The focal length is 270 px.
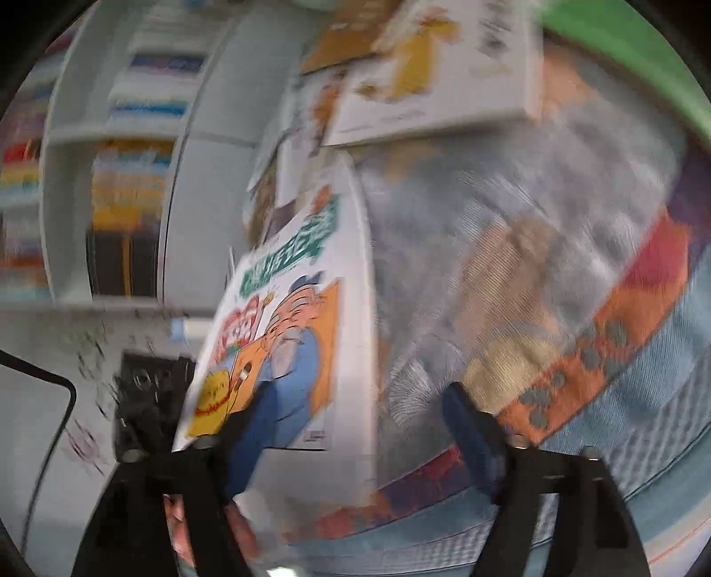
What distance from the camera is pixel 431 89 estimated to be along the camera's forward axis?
0.105 m

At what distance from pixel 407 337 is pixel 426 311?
1.8 cm

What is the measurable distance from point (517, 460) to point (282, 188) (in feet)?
0.920

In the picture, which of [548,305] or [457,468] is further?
[457,468]

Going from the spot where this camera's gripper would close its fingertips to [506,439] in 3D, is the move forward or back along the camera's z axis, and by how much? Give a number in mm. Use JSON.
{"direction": "back", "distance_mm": 59}

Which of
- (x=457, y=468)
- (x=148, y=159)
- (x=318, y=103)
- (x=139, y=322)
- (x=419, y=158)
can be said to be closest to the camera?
(x=457, y=468)

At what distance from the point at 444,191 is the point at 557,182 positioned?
55 mm

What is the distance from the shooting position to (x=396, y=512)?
0.129 m

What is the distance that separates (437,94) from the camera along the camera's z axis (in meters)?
0.103

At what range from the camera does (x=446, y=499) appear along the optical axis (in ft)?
0.345

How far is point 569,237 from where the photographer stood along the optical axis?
72 mm

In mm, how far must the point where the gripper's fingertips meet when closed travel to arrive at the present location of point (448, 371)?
43

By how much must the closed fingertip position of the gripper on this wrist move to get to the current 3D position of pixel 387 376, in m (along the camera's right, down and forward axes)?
(0.015, -0.002, 0.012)

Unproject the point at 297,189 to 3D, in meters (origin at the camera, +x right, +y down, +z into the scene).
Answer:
(-0.053, -0.106, 0.221)

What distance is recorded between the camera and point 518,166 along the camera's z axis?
85mm

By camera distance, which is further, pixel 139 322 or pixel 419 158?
pixel 139 322

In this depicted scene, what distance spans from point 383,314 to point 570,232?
10.1 cm

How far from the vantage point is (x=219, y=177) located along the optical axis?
1.637 feet

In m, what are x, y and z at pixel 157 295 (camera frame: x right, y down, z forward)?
(-0.552, -0.040, 0.606)

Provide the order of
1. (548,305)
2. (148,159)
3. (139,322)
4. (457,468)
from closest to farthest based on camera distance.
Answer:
(548,305)
(457,468)
(148,159)
(139,322)

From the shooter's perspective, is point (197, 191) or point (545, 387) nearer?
point (545, 387)

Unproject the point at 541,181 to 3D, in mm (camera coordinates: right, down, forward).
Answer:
(70, -49, 78)

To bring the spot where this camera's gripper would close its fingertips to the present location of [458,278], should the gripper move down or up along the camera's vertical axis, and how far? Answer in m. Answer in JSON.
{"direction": "up", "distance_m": 0.050}

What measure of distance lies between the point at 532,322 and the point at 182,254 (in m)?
0.717

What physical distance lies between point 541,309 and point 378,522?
159mm

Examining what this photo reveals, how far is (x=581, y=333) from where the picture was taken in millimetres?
69

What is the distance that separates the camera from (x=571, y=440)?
6.7cm
